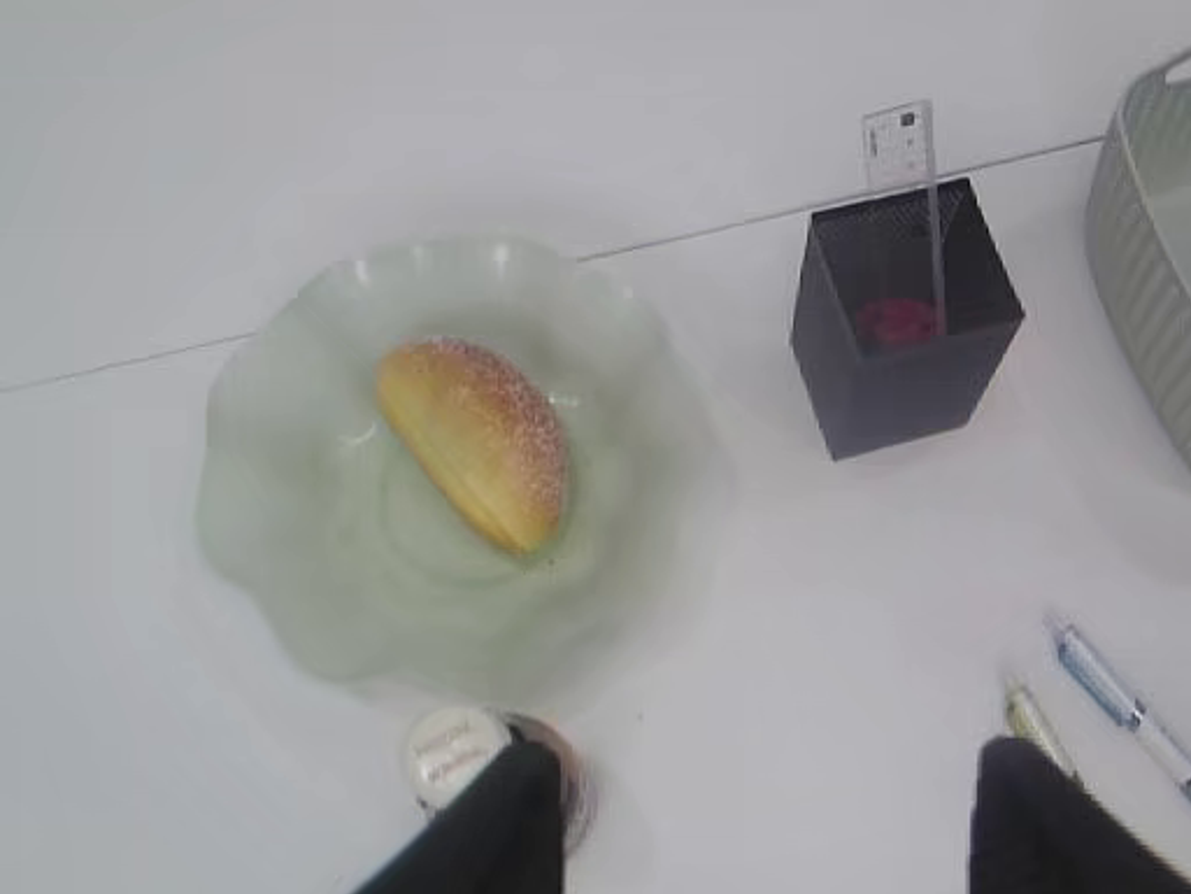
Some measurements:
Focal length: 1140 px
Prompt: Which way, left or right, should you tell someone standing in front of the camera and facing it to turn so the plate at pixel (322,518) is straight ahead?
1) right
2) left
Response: 1

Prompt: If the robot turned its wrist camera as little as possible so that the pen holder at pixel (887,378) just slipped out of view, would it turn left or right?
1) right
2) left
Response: 2

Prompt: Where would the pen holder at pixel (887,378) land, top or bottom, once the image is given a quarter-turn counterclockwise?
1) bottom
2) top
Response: 2

